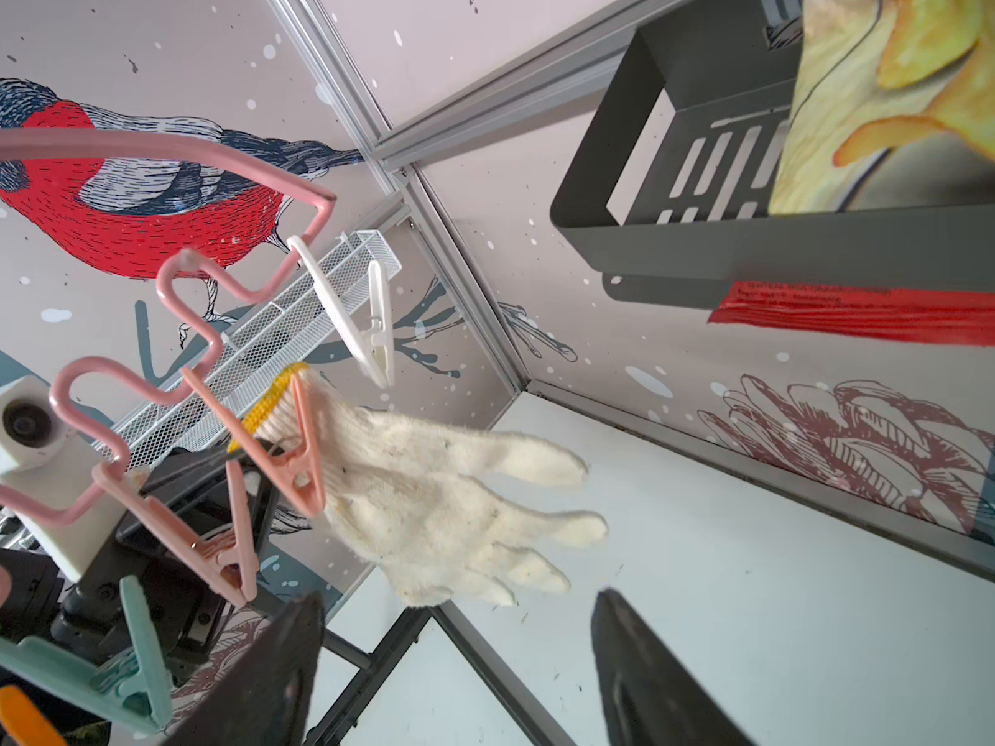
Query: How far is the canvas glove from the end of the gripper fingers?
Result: 121 millimeters
